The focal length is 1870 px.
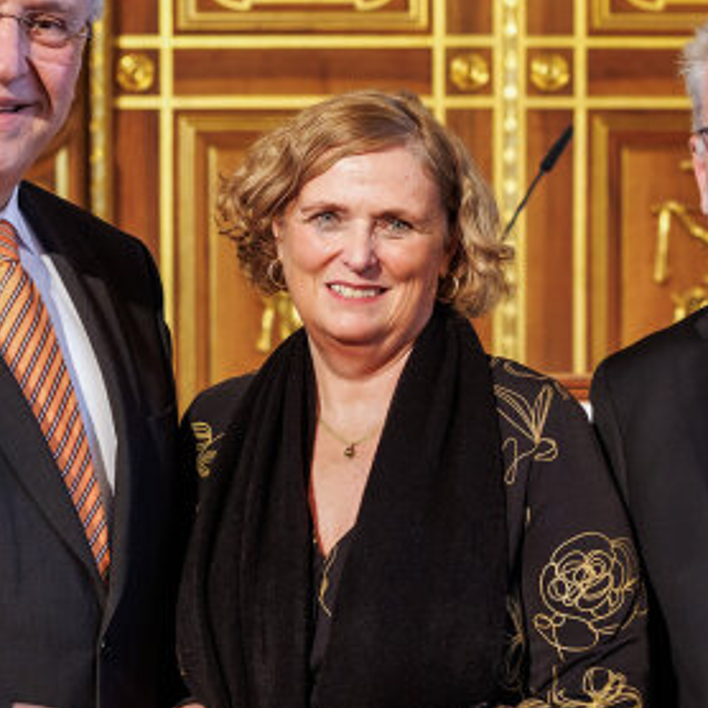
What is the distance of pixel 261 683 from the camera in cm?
178

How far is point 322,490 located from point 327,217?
10.9 inches

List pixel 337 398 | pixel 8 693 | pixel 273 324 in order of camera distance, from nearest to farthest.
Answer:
pixel 8 693, pixel 337 398, pixel 273 324

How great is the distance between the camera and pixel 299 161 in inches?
75.2

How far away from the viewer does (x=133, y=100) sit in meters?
4.98

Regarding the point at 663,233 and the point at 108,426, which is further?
the point at 663,233

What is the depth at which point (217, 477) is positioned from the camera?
6.24ft

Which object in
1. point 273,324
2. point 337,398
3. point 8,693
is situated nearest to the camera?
point 8,693

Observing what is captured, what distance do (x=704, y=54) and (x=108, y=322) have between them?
0.66m

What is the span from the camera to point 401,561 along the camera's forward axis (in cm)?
179

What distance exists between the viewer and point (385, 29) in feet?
16.3

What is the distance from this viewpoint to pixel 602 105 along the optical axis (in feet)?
16.3

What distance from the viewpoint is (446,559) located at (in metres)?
1.78

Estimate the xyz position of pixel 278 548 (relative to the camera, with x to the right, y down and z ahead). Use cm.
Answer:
(-7, 19, 183)

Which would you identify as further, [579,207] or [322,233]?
[579,207]

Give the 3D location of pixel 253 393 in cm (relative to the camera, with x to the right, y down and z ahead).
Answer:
(-11, 4, 197)

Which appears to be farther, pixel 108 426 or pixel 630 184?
pixel 630 184

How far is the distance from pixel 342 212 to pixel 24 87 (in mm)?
341

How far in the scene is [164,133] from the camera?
4974 millimetres

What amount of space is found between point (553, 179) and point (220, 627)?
3.30m

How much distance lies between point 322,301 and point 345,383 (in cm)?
10

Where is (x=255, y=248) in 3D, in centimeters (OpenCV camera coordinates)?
(-11, -11, 203)

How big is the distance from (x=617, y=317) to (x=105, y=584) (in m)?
3.37
